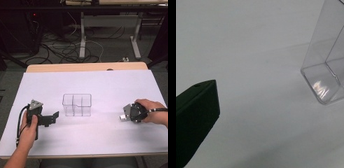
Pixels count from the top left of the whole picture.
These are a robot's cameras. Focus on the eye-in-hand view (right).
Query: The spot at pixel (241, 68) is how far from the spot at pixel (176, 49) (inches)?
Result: Straight line: 3.5 in.
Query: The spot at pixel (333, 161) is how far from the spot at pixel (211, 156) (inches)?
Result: Straight line: 4.5 in.
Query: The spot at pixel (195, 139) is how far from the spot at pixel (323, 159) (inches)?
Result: Straight line: 4.7 in.
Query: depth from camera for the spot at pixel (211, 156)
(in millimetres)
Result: About 141 mm from the camera.
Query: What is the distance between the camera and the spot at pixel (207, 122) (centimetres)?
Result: 8.0 cm.
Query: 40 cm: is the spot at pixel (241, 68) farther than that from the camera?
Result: No.
